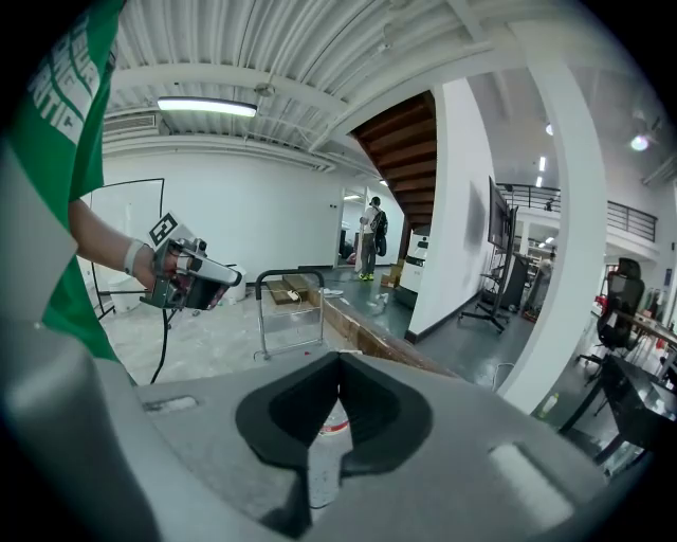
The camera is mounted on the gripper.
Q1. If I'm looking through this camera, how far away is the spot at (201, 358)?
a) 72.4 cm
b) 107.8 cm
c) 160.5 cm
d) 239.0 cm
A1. b)

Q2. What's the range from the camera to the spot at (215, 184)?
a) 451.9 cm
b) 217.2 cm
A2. b)

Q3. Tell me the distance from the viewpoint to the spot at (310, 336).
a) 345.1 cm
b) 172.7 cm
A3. b)

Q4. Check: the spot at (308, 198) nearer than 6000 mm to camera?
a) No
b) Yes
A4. b)

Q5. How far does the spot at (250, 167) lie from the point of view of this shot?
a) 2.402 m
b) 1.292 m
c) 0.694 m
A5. a)

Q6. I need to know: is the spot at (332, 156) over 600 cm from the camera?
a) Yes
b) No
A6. b)

